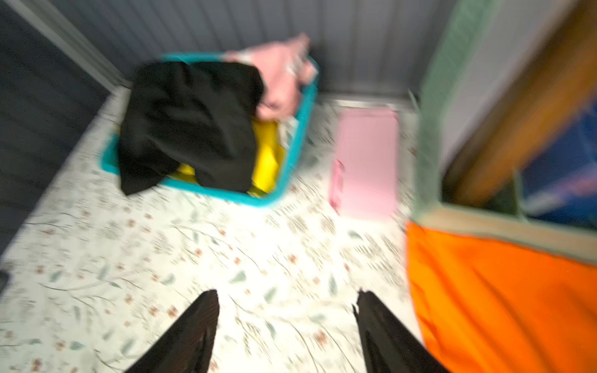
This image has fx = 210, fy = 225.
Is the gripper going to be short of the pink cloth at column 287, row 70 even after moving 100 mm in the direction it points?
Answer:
Yep
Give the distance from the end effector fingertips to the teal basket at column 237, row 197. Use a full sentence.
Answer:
The separation between the fingertips and the teal basket at column 237, row 197 measures 20.7 cm.
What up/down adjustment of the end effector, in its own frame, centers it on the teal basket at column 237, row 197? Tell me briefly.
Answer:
Move the gripper 5.6 cm down.
